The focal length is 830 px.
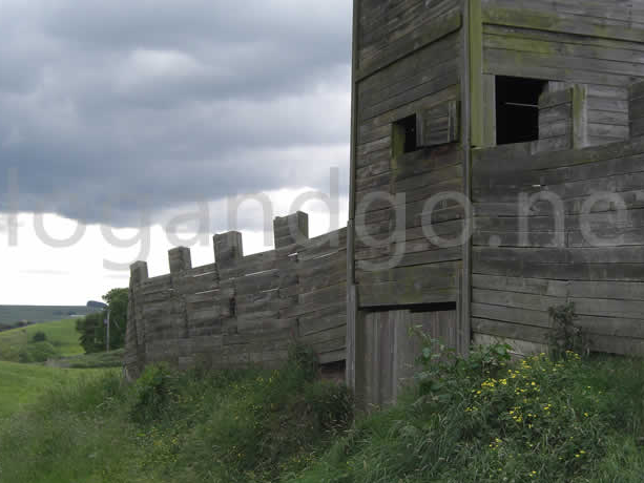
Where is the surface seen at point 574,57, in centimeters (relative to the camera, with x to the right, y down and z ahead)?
(341, -250, 1105)

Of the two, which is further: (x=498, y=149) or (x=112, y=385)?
(x=112, y=385)

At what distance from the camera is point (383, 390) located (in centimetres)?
1231

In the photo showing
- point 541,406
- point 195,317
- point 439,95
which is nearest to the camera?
point 541,406

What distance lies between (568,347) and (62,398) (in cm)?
1498

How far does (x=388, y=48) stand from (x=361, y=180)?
2.07 meters

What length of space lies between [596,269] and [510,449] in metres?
2.40

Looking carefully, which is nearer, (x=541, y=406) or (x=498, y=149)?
(x=541, y=406)

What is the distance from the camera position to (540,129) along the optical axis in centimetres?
959

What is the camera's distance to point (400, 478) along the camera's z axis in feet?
26.8

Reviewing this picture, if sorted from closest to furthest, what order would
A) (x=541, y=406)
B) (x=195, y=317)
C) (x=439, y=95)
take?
1. (x=541, y=406)
2. (x=439, y=95)
3. (x=195, y=317)

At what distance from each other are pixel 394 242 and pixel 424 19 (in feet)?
10.6

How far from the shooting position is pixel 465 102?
1075 cm

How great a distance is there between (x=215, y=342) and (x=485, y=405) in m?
10.7

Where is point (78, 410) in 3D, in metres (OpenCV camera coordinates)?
(-5.65, 3.92, 19.89)

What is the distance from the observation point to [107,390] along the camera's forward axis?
20346mm

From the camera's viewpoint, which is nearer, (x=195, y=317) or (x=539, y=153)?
(x=539, y=153)

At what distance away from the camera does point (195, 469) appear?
503 inches

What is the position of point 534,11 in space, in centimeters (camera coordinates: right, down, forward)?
(284, -309, 1096)

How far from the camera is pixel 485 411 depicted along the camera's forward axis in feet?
26.5

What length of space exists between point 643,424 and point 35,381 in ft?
119

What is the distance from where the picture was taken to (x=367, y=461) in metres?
8.95

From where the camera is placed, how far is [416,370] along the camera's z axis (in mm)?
11347
